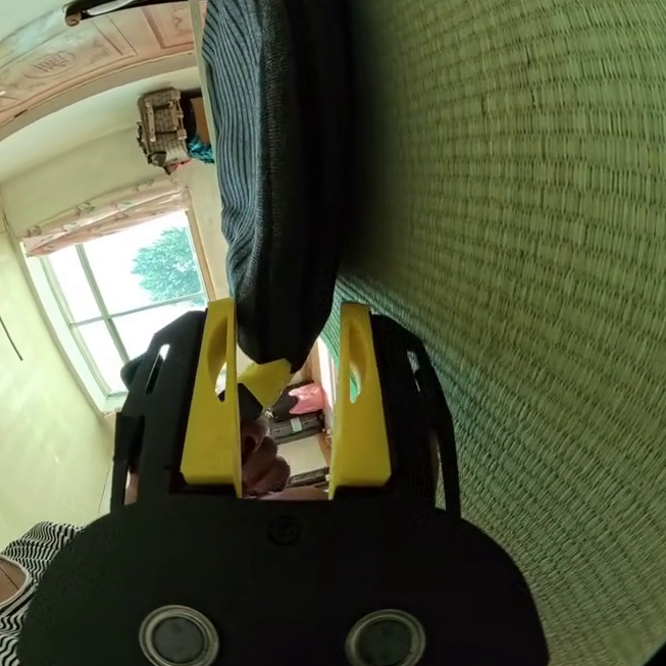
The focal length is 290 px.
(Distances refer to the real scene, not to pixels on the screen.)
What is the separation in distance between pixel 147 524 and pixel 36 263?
3186mm

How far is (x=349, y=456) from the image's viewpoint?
0.223ft

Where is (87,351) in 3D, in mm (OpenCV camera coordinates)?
(-2564, 248, 2297)

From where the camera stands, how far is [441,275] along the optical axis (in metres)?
0.085

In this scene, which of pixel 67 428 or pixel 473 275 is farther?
pixel 67 428

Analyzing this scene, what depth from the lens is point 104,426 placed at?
2489mm

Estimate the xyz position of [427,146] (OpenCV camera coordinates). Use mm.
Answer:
(29, -52, 69)

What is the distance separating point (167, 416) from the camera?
2.62 inches

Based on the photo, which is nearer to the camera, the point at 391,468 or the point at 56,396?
the point at 391,468

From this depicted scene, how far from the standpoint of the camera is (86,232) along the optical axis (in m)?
1.616

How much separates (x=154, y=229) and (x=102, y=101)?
1193 millimetres

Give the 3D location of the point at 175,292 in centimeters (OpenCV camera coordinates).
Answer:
(-142.0, -36.0, 231.9)

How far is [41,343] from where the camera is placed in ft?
5.784

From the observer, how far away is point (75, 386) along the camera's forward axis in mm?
2164

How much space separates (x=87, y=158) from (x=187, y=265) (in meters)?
1.249

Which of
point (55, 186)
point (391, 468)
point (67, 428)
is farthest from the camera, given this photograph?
point (67, 428)

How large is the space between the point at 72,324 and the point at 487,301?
10.885 feet

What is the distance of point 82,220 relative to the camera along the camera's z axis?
1531 millimetres

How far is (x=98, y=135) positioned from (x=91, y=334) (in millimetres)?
1936

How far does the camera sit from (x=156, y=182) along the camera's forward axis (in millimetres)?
1617

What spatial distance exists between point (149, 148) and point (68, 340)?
226.7 centimetres

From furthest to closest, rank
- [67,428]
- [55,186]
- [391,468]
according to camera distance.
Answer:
[67,428] > [55,186] > [391,468]
